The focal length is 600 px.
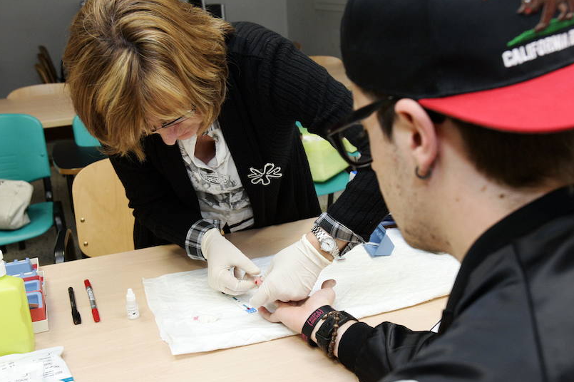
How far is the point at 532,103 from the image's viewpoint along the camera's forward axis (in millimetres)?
560

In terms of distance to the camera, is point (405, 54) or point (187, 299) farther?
point (187, 299)

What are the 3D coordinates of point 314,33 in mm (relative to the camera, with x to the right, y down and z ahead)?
(264, -1537, 5833)

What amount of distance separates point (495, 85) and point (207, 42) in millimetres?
738

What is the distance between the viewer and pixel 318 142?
273 cm

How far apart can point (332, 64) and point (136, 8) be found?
330 centimetres

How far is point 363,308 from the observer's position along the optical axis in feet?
4.00

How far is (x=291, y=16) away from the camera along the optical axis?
628cm

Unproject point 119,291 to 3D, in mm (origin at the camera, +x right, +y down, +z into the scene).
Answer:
(-378, 228, 1342)

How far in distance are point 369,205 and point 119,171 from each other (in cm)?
64

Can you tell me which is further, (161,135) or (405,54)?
(161,135)

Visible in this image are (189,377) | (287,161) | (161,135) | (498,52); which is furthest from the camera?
(287,161)

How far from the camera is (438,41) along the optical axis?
58cm

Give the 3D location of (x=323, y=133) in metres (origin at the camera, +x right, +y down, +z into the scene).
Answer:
(0.08, -0.12, 1.24)

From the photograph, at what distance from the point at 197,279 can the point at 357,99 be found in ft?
2.63

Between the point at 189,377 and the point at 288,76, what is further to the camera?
the point at 288,76

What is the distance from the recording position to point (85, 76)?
3.69ft

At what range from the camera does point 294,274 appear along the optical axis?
1.22 meters

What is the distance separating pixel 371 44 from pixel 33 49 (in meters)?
5.87

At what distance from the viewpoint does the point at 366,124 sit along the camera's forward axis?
2.33 ft

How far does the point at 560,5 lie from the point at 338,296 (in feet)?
2.65

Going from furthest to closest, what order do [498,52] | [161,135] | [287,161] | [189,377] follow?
[287,161]
[161,135]
[189,377]
[498,52]

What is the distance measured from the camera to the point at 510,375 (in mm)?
506
